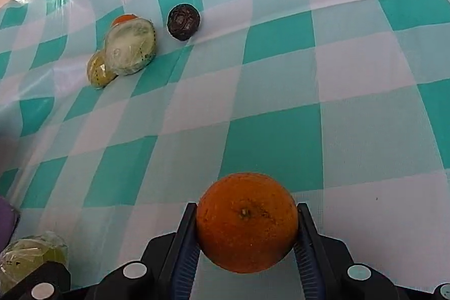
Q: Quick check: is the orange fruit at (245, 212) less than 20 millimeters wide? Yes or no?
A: No
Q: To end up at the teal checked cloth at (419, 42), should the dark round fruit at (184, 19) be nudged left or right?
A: Right
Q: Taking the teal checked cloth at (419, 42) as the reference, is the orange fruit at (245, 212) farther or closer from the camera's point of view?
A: Closer
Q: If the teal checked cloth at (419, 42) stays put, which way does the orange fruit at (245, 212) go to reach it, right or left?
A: Right
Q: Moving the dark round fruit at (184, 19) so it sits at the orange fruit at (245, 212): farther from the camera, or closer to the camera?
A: Closer
